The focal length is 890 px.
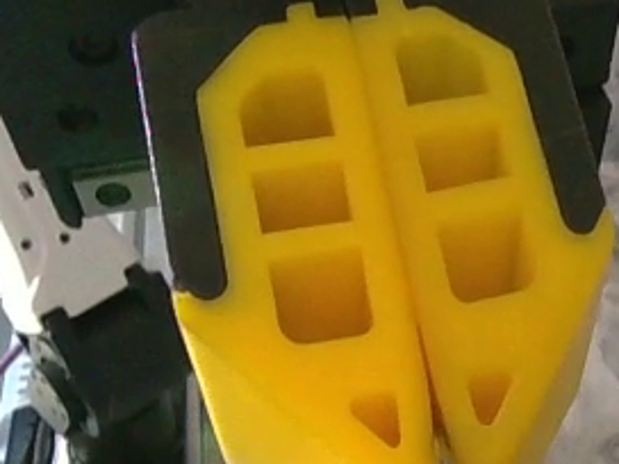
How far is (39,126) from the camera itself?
0.475 ft

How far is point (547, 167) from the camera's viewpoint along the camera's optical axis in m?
0.103

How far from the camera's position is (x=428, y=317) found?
96 mm

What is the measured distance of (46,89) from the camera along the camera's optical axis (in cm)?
14.0

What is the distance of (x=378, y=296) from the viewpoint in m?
0.098

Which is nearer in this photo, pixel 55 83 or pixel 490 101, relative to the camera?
pixel 490 101

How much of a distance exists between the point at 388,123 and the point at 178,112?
0.024m

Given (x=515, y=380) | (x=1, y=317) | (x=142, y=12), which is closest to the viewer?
(x=515, y=380)

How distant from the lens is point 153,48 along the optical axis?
0.111 meters

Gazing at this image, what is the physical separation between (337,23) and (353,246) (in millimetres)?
30

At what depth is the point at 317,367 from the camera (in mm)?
95

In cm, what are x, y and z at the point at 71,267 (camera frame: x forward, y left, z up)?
(47.6, 11.9, -1.8)

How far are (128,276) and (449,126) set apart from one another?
40.4 centimetres

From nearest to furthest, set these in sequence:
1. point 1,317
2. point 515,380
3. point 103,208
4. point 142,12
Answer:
point 515,380 → point 142,12 → point 103,208 → point 1,317

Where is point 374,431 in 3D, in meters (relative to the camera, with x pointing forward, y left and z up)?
(0.095, -0.007, -0.021)

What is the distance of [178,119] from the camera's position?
10.7 centimetres

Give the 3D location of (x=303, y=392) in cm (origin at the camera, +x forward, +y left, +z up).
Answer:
(9.4, 0.0, -1.7)

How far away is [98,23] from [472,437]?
0.079 metres

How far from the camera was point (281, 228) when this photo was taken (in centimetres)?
10.7

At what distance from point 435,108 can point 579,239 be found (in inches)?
0.92

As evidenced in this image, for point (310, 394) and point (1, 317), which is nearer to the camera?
point (310, 394)

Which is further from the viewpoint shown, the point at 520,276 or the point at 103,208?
the point at 103,208
